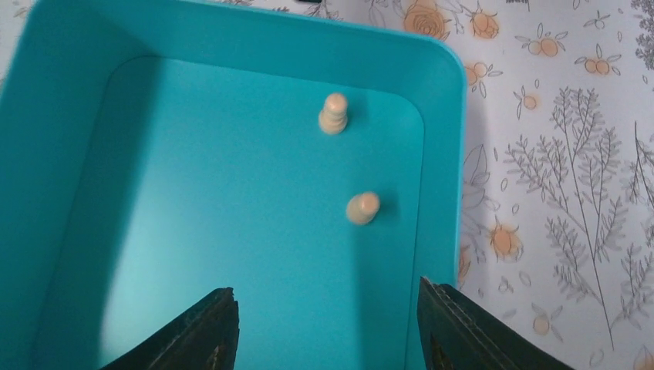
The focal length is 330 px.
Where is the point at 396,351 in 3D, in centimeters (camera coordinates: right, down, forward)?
(3.6, 8.5, 17.1)

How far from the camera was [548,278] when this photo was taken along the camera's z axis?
0.18 m

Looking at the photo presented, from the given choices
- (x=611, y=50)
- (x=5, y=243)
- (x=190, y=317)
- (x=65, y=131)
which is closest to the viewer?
(x=190, y=317)

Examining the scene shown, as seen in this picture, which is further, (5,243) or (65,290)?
(65,290)

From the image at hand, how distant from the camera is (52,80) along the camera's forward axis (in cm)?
14.7

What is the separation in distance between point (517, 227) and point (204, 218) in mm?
176

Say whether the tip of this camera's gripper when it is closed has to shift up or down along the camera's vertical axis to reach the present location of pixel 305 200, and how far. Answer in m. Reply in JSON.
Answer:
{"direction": "up", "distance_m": 0.027}

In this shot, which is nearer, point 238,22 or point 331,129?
point 238,22

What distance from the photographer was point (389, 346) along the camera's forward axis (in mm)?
171

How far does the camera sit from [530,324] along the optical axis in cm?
18.0

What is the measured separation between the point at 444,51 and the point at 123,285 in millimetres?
192

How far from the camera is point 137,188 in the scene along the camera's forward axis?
0.582 ft

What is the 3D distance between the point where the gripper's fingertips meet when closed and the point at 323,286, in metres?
0.08

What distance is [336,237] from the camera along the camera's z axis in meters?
0.18

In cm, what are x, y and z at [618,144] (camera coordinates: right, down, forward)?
(18.0, -2.7, 20.4)

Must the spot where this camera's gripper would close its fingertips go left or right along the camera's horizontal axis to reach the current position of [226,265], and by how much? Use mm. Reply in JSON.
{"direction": "left", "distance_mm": 55}

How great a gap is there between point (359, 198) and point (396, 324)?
0.227 feet

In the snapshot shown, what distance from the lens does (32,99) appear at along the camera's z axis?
5.45 inches

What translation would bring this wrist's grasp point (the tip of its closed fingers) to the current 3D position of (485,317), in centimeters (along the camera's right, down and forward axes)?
(2.9, -0.8, -3.1)

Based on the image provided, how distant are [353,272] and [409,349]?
1.89 inches

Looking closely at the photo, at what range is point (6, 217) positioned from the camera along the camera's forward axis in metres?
0.14

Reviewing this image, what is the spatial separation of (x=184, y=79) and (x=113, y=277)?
0.12 metres

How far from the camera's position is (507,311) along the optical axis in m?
0.18

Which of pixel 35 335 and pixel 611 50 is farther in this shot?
pixel 611 50

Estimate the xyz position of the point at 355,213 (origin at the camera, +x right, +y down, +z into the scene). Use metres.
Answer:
(0.014, 0.013, 0.172)

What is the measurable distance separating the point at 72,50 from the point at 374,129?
0.16 metres

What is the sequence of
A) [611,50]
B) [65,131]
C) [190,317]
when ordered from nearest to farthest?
[190,317] → [65,131] → [611,50]
